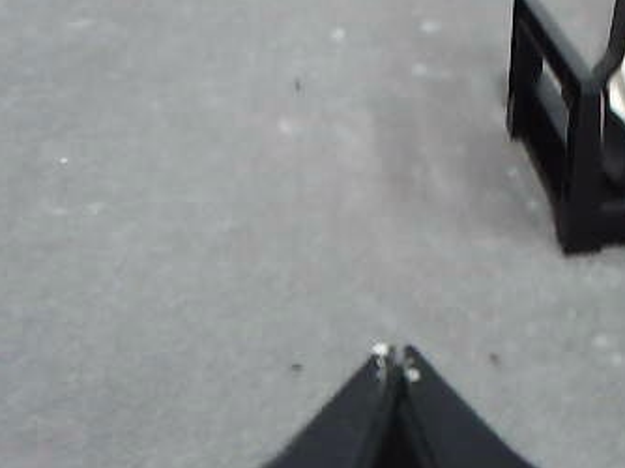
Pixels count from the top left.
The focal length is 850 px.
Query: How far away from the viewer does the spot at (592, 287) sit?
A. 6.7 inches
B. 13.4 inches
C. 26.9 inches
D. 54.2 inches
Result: B. 13.4 inches
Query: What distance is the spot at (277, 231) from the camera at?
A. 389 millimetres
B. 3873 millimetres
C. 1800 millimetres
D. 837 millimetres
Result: A. 389 millimetres
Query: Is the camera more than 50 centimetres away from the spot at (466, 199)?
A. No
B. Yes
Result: A. No
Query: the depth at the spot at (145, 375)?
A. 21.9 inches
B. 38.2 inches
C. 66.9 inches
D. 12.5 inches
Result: D. 12.5 inches
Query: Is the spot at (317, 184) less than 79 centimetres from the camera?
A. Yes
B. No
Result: A. Yes
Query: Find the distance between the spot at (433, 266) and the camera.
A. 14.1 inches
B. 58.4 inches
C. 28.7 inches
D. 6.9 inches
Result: A. 14.1 inches
